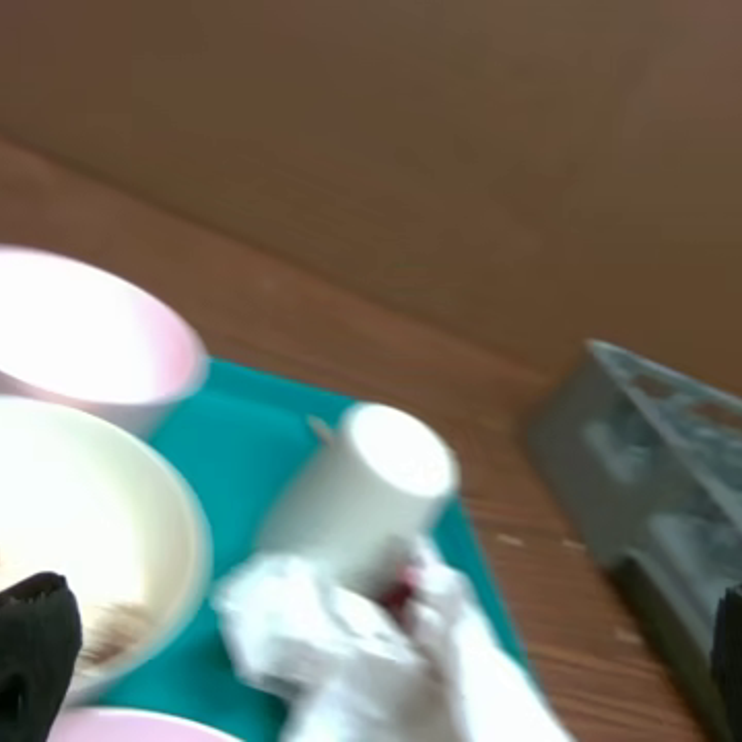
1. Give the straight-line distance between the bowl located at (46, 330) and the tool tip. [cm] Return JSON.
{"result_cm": 30.8}
